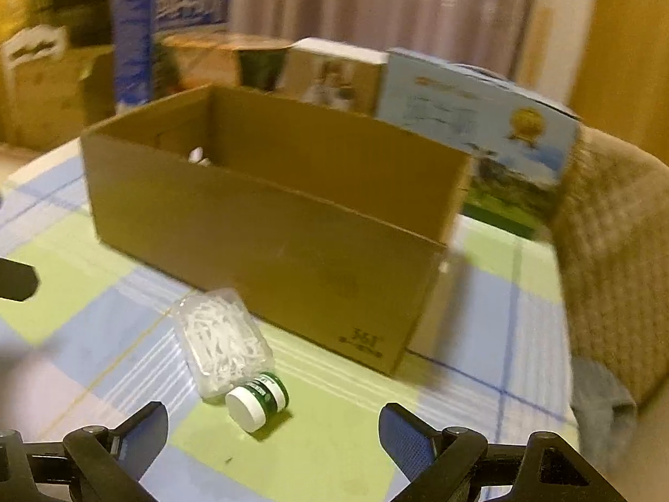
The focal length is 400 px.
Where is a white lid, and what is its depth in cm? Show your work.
Location: (245, 409)
Edge pixels: (232, 390), (258, 428)
Size in pixels = sqrt((258 - 232)^2 + (428 - 390)^2) = 46 px
Actual size: about 3.0 cm
Depth = focal length * actual size / size in pixels = 400 * 3.0 / 46 = 26.1 cm
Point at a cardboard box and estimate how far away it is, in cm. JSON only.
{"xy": [320, 212], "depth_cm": 25.2}
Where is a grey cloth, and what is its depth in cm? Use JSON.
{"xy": [605, 407], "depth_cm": 54.0}
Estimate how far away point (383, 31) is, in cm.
115.5
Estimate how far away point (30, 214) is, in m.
0.445
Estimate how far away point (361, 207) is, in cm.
46.4
